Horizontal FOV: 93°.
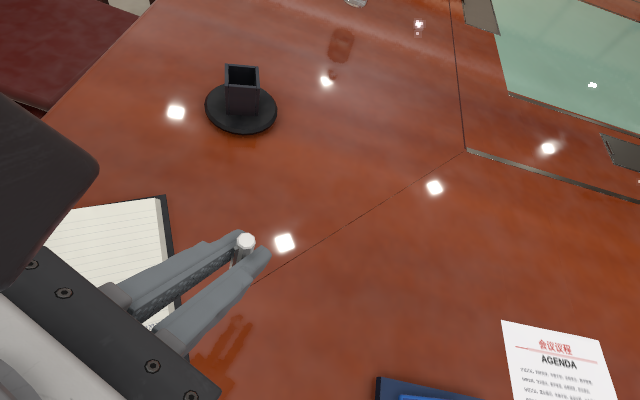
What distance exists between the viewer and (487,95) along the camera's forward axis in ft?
2.150

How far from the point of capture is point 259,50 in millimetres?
562

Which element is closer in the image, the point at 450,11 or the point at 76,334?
the point at 76,334

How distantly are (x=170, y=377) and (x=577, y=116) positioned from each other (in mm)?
903

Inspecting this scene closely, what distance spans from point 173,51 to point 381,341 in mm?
542

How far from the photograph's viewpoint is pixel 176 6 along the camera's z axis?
22.52 inches

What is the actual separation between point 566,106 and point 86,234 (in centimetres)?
93.6

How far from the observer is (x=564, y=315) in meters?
0.423

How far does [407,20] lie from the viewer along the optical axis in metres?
0.742

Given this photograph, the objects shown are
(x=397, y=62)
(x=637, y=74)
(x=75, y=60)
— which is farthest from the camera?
(x=637, y=74)

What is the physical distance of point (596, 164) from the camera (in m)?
0.618

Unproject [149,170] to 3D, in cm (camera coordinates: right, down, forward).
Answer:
(-21.9, -3.8, 39.3)

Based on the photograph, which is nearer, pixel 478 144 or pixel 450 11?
pixel 478 144

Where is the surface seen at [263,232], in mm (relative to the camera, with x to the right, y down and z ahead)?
(-71, 41, 385)

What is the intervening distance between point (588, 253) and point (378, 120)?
15.79 inches

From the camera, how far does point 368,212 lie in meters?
0.436

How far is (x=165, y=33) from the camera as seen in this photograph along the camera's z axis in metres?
0.528

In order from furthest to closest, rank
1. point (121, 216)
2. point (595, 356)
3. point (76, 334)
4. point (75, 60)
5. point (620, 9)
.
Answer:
point (620, 9), point (75, 60), point (595, 356), point (121, 216), point (76, 334)

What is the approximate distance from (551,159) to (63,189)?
0.737m

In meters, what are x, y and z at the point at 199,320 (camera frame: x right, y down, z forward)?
(-0.051, 0.051, 0.130)

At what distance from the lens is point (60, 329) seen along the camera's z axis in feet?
0.288

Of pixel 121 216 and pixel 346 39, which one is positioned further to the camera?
pixel 346 39

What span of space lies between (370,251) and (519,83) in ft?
1.981
